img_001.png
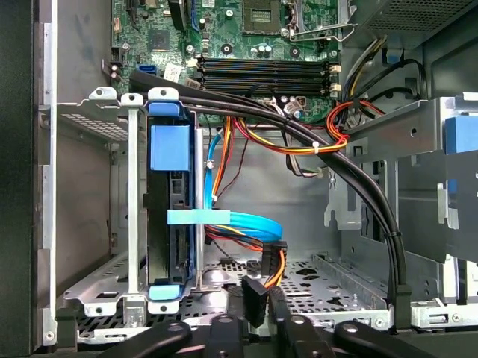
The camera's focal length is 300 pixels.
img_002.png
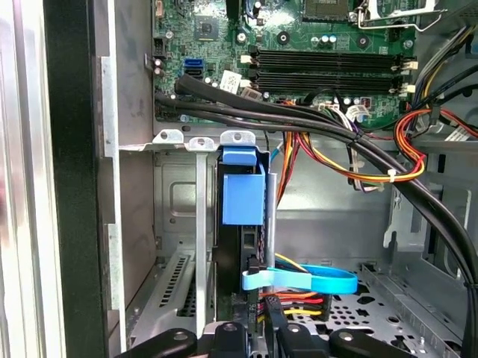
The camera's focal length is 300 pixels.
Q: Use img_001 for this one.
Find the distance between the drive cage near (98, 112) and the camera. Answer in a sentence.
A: It's roughly 189 millimeters from the lens.
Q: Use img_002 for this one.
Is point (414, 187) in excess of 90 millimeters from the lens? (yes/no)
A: yes
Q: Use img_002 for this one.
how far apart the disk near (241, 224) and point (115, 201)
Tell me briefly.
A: ~63 millimeters
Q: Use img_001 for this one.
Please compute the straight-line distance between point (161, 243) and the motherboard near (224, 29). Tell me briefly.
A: roughly 248 millimeters
